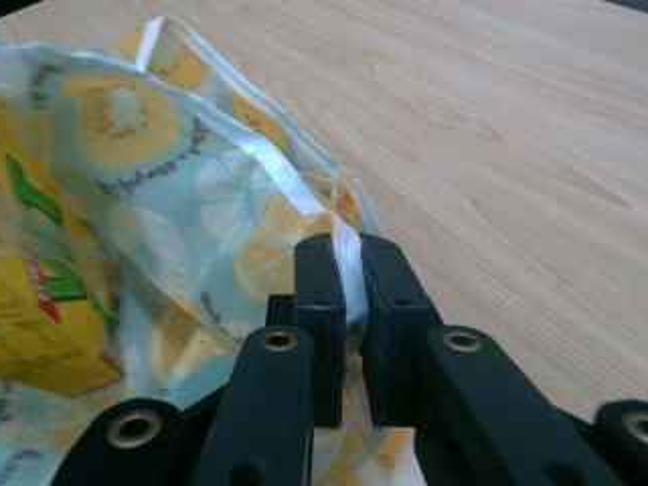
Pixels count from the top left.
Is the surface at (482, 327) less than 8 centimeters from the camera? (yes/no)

no

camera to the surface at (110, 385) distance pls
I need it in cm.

roughly 17.5 centimeters

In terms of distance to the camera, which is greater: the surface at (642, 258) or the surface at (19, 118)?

the surface at (642, 258)

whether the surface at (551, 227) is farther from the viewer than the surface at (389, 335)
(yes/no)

yes

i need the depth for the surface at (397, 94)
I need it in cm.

roughly 28.8 centimeters

